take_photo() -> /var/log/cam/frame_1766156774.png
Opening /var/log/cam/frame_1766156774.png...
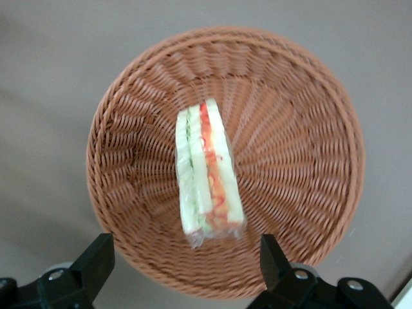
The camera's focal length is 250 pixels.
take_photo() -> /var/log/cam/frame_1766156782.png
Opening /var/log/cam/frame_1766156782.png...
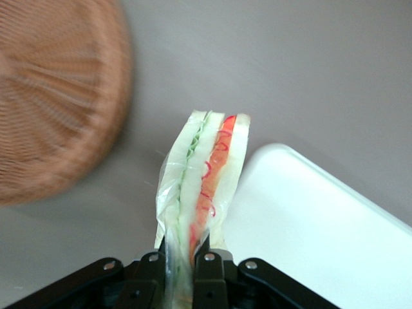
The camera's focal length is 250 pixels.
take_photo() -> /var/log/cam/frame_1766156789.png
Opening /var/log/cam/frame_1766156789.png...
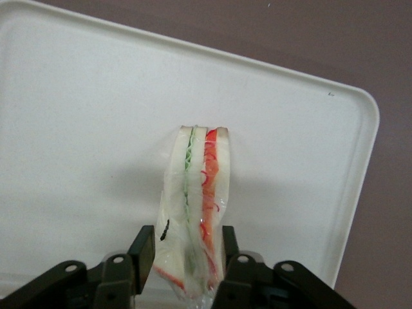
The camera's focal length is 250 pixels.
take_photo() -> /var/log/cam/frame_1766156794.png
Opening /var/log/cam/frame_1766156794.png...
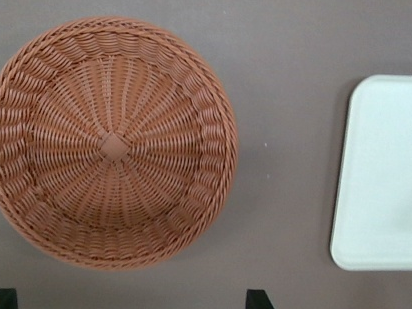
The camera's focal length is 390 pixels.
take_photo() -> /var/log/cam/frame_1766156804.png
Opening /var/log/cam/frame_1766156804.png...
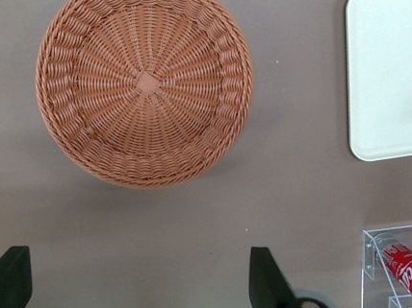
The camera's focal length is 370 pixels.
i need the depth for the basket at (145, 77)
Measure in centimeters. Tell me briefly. The depth of the basket at (145, 77) is 53.2cm.
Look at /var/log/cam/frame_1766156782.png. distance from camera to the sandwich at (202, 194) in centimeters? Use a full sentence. The camera sees the sandwich at (202, 194) at a depth of 14.1cm.
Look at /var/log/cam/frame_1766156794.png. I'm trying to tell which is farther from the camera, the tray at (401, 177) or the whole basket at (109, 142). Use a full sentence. For the tray at (401, 177) versus the whole basket at (109, 142), the deeper object is the tray.
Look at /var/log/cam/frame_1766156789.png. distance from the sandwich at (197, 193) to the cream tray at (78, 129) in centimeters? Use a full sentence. The estimated distance from the cream tray at (78, 129) to the sandwich at (197, 193) is 12.9cm.
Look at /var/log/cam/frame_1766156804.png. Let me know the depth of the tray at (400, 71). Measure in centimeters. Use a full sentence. The distance between the lens and the tray at (400, 71) is 58.8cm.
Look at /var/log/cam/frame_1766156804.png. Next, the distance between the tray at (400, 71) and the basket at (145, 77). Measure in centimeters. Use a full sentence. The segment joining the tray at (400, 71) and the basket at (145, 77) has a length of 38.5cm.
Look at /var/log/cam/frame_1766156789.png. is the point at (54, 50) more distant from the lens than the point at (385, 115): no
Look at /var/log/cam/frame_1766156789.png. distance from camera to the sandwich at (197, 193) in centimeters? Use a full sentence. The camera sees the sandwich at (197, 193) at a depth of 20.2cm.
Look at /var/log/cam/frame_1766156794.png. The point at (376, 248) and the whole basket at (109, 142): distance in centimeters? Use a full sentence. The real-world distance between the point at (376, 248) and the whole basket at (109, 142) is approximately 40.3cm.
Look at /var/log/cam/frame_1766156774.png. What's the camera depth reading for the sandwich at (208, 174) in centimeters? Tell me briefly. The camera depth at the sandwich at (208, 174) is 21.4cm.
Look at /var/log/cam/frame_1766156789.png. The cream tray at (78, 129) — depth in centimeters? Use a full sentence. The camera's distance to the cream tray at (78, 129) comes out to 23.2cm.
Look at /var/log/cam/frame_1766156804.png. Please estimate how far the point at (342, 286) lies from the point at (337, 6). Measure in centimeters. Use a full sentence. The distance of the point at (342, 286) from the point at (337, 6) is about 46.9cm.
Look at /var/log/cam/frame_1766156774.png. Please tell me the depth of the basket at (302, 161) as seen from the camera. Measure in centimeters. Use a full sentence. The camera sees the basket at (302, 161) at a depth of 30.0cm.
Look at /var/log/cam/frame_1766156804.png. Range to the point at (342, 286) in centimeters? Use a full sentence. In camera coordinates, the point at (342, 286) has a depth of 68.6cm.
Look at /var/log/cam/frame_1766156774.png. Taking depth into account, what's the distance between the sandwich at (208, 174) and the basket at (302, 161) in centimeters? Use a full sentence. As the crow flies, the sandwich at (208, 174) to the basket at (302, 161) is 14.3cm.
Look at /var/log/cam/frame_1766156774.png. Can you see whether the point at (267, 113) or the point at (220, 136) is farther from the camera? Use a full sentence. Of the point at (267, 113) and the point at (220, 136), the camera is farther from the point at (267, 113).
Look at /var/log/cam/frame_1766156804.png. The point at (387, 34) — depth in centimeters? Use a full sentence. Along the camera's viewing axis, the point at (387, 34) is 57.0cm out.
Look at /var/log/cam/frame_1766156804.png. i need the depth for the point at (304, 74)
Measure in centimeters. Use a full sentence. The z-distance from the camera to the point at (304, 74) is 57.4cm.
